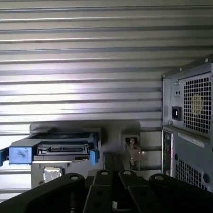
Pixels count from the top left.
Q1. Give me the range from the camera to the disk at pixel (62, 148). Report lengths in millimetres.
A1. 214 millimetres

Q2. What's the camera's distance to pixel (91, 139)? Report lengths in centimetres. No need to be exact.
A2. 25 centimetres

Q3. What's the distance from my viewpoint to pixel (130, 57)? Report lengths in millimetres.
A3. 364 millimetres

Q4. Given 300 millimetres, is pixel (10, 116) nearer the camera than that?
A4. Nope

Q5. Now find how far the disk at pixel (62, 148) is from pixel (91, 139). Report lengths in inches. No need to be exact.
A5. 2 inches

